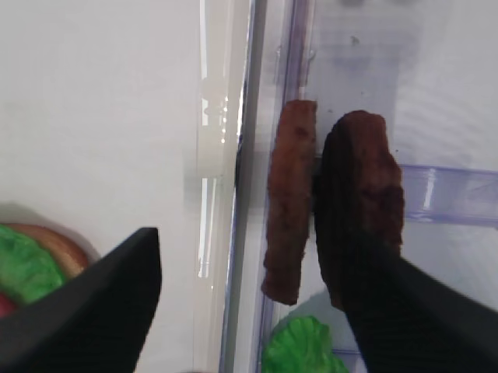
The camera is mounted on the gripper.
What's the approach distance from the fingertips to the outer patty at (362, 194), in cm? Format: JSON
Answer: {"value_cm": 2.0}
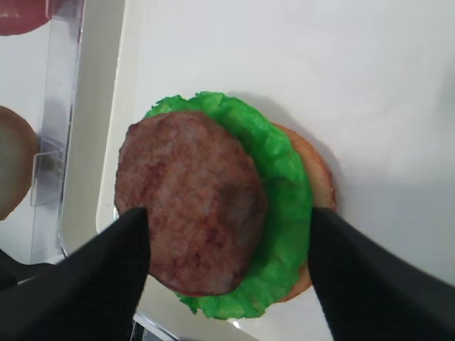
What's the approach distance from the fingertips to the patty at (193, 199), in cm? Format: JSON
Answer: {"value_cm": 3.9}
